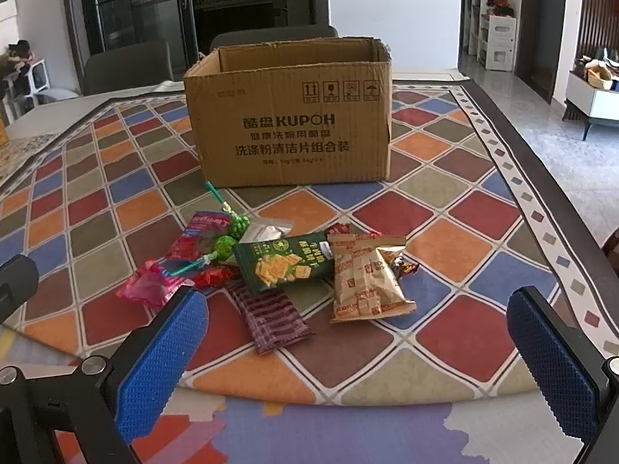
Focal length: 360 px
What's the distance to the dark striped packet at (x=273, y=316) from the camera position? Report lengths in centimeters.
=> 26.7 centimeters
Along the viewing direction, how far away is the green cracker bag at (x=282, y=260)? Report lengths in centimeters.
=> 29.6 centimeters
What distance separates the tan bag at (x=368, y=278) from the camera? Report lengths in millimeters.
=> 274 millimeters
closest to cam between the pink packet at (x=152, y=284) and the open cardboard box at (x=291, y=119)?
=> the pink packet
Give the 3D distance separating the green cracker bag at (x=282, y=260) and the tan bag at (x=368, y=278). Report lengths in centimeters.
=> 7.5 centimeters
